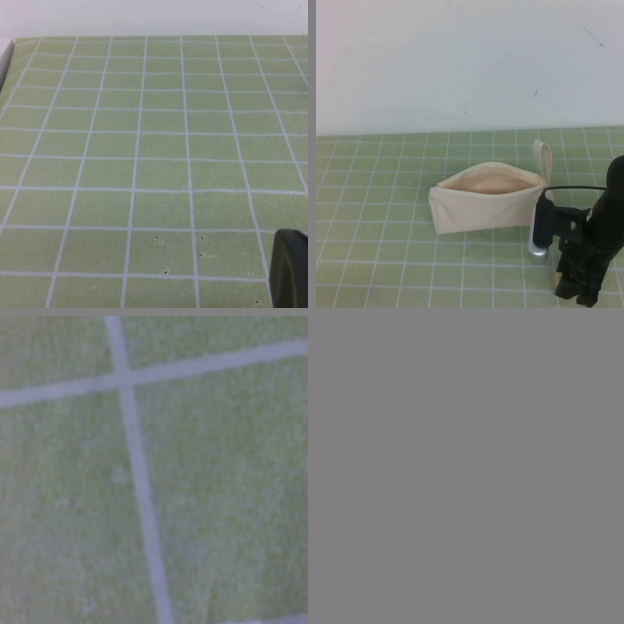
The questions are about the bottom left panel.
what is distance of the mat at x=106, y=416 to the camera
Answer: 0.145 metres
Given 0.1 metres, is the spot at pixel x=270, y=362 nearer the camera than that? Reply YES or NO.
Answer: NO
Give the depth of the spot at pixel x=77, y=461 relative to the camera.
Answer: 0.147 metres
